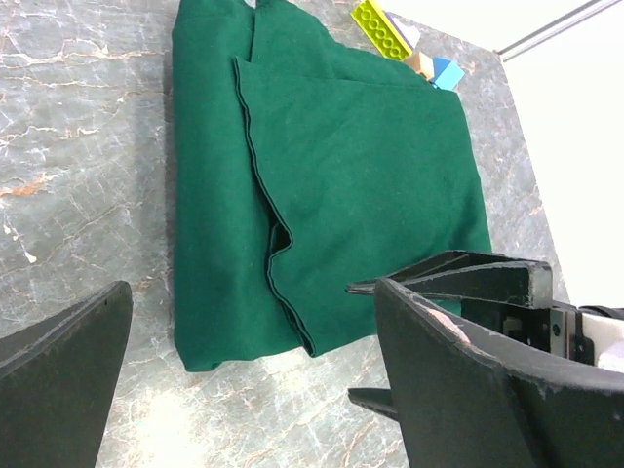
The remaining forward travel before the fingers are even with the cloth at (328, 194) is 8.0 in.
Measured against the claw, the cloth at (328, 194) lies right.
